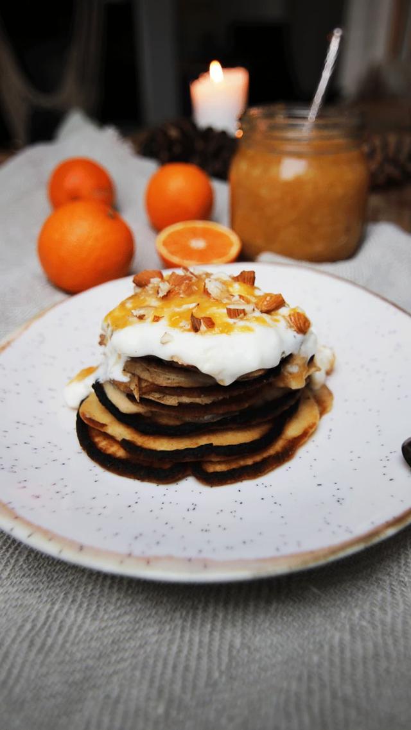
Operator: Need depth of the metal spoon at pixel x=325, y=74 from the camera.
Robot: 55.2 cm
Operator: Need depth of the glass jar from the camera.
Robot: 53.4 cm
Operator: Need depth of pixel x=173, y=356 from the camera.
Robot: 37.5 cm
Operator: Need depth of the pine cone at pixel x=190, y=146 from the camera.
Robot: 73.2 cm
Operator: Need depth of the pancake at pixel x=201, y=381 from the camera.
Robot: 38.1 cm
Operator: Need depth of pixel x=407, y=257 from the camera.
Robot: 56.1 cm
